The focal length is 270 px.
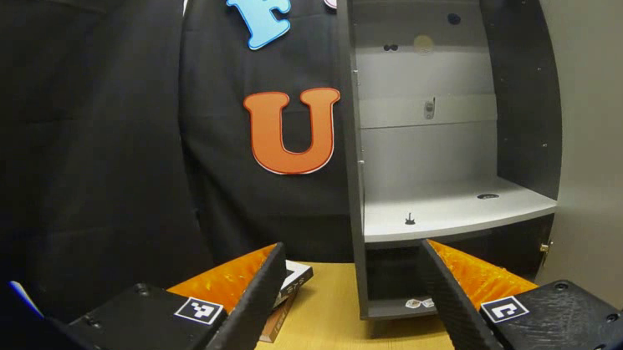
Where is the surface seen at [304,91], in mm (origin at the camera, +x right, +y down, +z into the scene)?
(-26, -295, 802)

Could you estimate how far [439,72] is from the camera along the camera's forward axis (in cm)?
53.8

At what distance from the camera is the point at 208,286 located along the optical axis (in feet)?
0.348

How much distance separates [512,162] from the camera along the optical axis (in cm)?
48.3

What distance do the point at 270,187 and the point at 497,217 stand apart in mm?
669

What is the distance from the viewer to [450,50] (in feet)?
1.700

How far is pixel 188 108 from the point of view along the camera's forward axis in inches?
33.78

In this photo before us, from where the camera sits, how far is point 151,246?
2.546ft

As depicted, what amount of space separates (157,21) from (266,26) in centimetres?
42.3

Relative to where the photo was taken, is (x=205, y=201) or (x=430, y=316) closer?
(x=430, y=316)

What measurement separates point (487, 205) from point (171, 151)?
2.967ft

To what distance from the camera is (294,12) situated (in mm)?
774

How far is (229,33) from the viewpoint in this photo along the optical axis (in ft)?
2.715

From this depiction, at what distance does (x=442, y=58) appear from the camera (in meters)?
0.527

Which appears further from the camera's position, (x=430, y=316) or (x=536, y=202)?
(x=430, y=316)

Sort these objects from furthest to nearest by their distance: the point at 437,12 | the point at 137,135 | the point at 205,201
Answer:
the point at 205,201, the point at 137,135, the point at 437,12

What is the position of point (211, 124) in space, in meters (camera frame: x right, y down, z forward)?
(-0.348, -0.183, 0.863)

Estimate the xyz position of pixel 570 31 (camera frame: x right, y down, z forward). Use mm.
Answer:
(356, -211, 183)

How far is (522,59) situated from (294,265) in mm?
760

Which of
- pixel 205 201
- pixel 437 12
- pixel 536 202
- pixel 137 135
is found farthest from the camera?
pixel 205 201

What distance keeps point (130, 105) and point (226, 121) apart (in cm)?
34.6

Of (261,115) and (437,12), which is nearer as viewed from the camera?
(437,12)

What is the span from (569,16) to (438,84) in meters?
0.381
